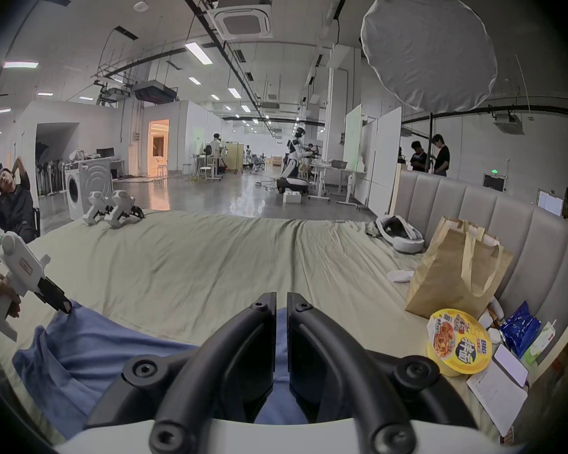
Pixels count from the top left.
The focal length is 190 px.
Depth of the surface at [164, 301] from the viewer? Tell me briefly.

Roughly 0.36 m.

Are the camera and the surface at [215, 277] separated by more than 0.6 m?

nope

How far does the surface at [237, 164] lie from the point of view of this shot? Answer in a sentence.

It's roughly 6.53 m from the lens.

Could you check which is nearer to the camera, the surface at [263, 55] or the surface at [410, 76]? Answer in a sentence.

I'd say the surface at [410, 76].

